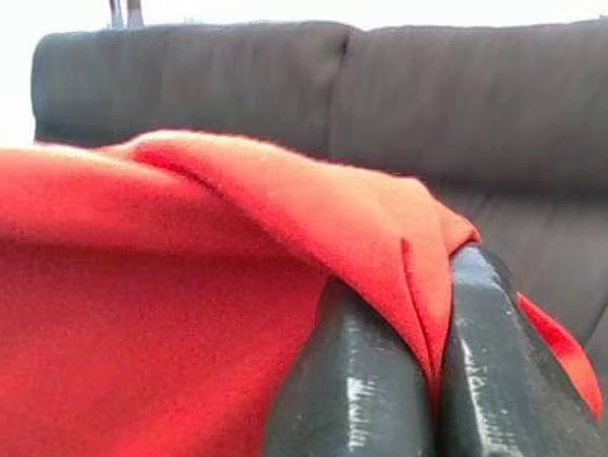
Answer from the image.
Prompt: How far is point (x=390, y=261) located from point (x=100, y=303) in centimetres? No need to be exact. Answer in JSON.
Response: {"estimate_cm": 7}

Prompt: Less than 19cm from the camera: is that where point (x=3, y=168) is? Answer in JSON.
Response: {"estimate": true}

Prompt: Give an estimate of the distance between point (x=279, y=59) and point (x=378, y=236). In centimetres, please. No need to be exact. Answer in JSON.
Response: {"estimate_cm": 79}

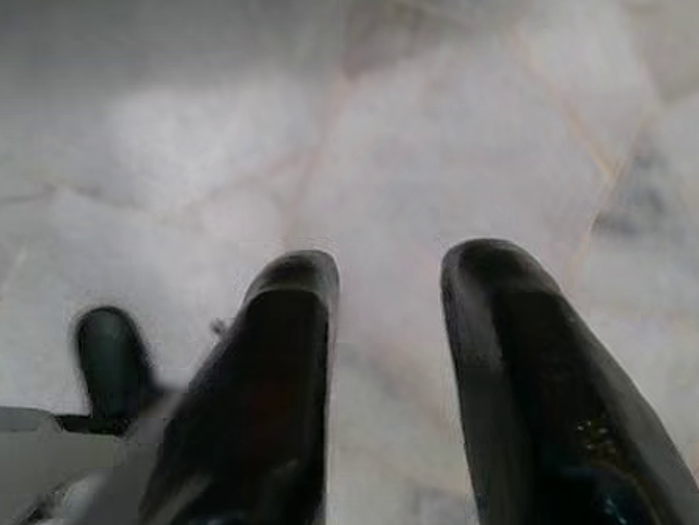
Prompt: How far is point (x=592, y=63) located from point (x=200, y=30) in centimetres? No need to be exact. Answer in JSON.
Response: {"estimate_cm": 41}

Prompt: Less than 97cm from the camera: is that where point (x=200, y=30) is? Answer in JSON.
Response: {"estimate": true}

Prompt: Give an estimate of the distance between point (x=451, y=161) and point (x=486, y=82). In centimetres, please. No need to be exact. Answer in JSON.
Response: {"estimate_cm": 9}

